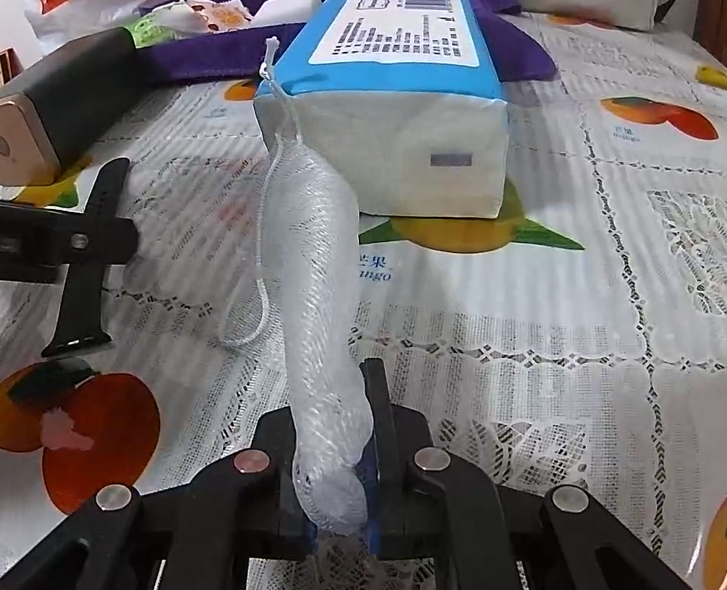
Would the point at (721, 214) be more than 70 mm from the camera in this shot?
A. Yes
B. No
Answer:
A. Yes
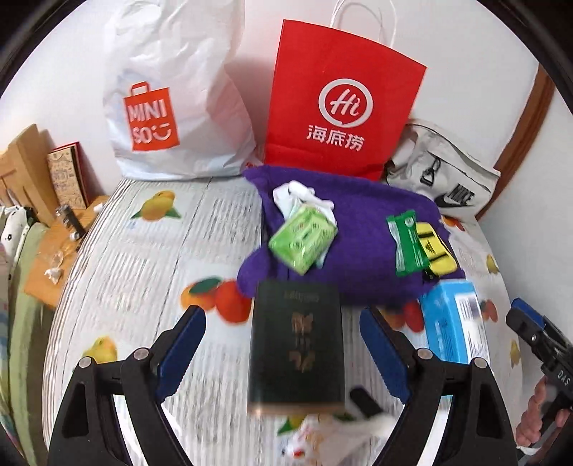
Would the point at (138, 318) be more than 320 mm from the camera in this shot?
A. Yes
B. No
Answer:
B. No
